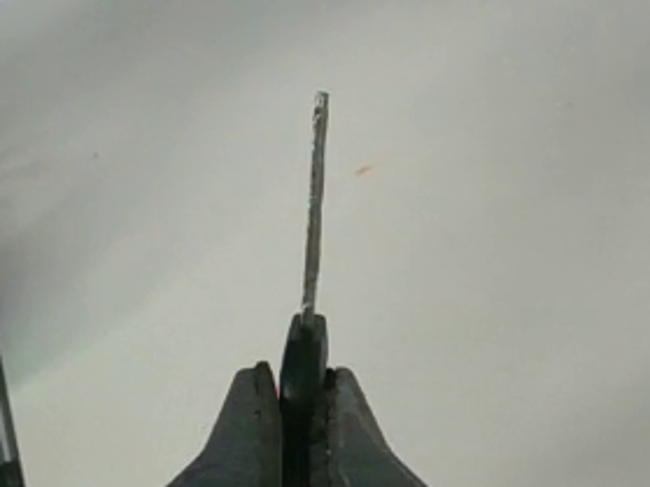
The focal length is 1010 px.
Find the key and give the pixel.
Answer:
(315,189)

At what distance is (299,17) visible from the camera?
1.716 feet

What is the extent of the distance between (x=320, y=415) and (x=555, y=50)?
1.168ft

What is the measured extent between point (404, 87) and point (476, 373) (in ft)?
0.49

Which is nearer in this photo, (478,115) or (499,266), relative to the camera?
(499,266)

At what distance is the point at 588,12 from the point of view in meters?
0.45

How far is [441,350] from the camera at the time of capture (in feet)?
1.30

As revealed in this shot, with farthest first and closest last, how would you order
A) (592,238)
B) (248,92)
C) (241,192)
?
1. (248,92)
2. (241,192)
3. (592,238)

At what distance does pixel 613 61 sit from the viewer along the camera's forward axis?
0.43 meters

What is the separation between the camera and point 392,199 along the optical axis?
443 millimetres

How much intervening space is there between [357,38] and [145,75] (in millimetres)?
126

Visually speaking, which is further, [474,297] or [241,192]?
[241,192]

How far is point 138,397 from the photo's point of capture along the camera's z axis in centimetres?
44.7

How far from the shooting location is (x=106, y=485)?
431mm

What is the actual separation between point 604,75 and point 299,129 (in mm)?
143

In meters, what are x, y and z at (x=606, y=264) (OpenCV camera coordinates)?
(0.108, 0.008, 0.386)

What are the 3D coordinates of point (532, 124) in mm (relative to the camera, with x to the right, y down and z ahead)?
(88, -50, 432)

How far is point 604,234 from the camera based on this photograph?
1.289ft
